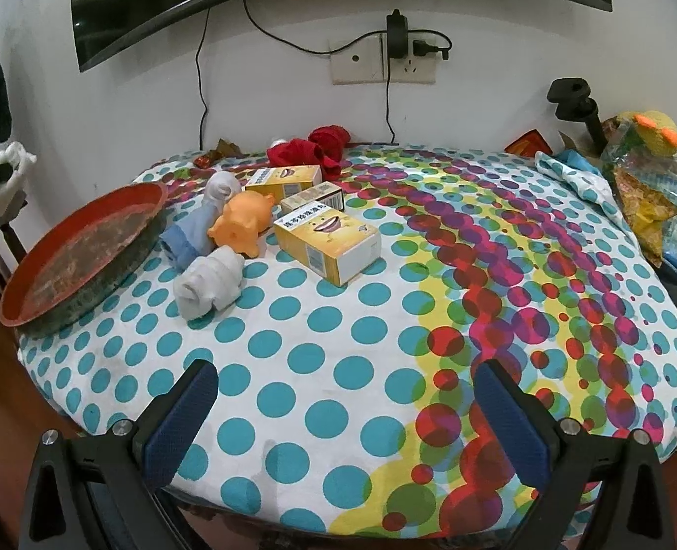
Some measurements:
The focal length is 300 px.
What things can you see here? I can see small printed boxes, an orange toy, bundled cloths, a round red-rimmed tray, a bag of snacks, wall sockets with cables and two gripper fingers.
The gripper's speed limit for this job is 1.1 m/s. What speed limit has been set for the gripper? The gripper's speed limit is 1.1 m/s.
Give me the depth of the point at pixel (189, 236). approx. 10.3 inches
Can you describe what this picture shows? A robot gripper faces a cluttered table against a white wall, with a colorful dotted cloth spread over it.
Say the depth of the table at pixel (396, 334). approx. 7.9 inches
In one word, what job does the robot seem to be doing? Tidying
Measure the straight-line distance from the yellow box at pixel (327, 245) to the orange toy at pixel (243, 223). approx. 3.3 inches
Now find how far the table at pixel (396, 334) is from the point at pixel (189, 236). approx. 8.1 inches
